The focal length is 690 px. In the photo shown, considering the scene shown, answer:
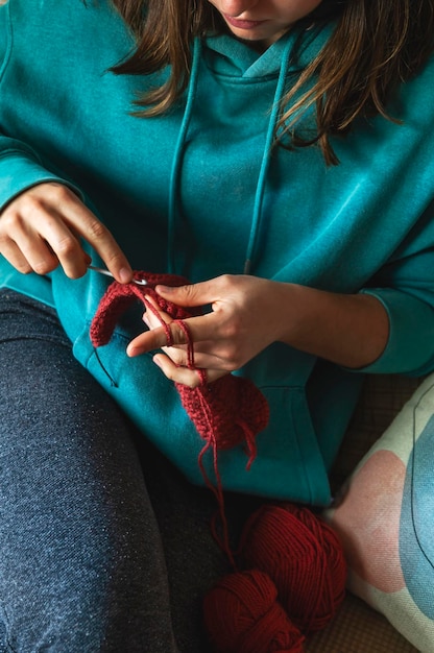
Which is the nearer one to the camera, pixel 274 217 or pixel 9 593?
pixel 9 593

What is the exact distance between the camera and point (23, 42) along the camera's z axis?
85cm

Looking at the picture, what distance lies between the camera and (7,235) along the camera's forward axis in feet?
2.39

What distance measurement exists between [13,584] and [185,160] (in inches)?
20.5

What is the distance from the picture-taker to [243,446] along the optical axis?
0.91 m

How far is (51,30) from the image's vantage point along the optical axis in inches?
33.3

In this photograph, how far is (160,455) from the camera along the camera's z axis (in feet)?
3.13

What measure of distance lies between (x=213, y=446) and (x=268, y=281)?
0.72 ft

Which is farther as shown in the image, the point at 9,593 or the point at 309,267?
the point at 309,267

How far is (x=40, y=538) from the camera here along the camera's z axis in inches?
28.0

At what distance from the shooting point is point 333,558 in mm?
902

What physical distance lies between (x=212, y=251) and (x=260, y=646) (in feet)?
1.61

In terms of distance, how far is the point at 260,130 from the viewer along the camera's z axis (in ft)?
2.79

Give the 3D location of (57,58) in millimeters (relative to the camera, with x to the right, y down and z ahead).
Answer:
(-195, -329, 847)

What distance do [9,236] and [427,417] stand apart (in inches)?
22.5

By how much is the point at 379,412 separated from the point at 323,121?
1.53ft

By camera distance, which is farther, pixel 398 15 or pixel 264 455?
pixel 264 455

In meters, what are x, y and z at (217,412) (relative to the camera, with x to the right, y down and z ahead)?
(0.00, 0.10, 0.78)

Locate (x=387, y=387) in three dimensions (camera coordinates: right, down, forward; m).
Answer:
(0.26, 0.09, 1.05)

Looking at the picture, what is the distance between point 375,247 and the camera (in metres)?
0.87

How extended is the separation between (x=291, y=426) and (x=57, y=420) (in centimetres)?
31
